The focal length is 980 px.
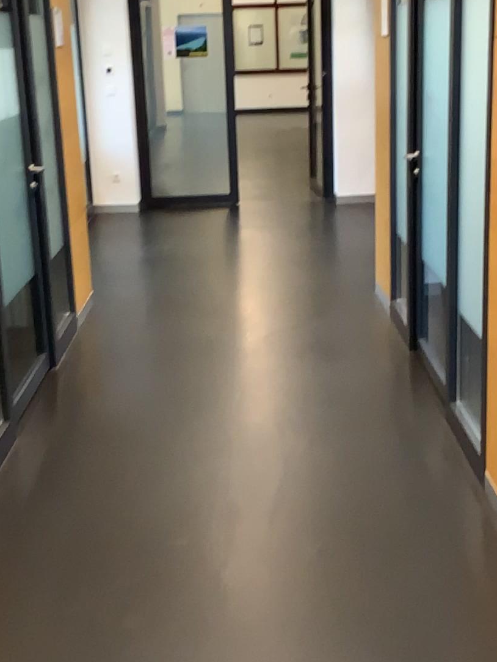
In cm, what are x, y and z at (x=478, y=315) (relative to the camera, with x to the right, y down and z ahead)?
(81, -5, 343)

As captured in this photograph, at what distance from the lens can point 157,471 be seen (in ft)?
12.4

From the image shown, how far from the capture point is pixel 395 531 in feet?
10.7

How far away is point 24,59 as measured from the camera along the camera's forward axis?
183 inches

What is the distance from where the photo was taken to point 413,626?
2746 mm

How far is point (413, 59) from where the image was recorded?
15.3 ft

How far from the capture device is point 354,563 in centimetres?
307

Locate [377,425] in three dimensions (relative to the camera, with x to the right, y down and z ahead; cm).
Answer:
(54, 39, 409)

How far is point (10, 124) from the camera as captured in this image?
4.46 metres

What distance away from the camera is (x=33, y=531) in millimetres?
3358

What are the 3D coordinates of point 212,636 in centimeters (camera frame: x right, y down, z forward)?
(-10, 83, 275)

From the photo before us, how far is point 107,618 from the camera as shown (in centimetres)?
286
